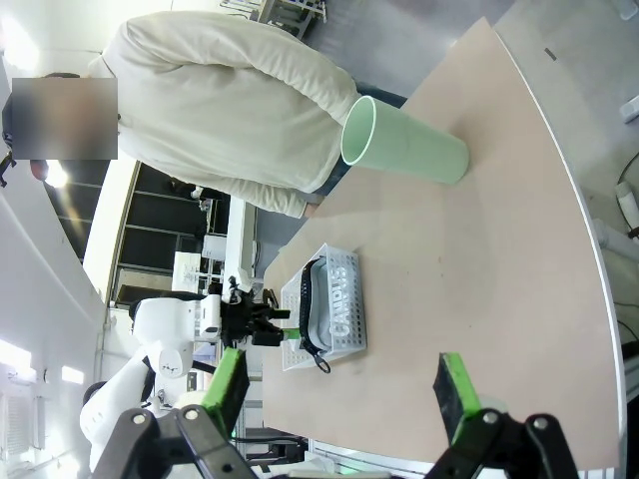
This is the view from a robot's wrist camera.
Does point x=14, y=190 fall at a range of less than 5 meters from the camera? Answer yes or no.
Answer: yes
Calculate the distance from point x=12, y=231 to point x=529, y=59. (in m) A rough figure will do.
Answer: 4.2
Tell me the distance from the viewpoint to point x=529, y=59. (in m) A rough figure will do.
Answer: 1.0
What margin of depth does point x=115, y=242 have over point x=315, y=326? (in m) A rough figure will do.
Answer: 3.9
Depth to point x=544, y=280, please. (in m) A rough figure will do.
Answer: 0.3
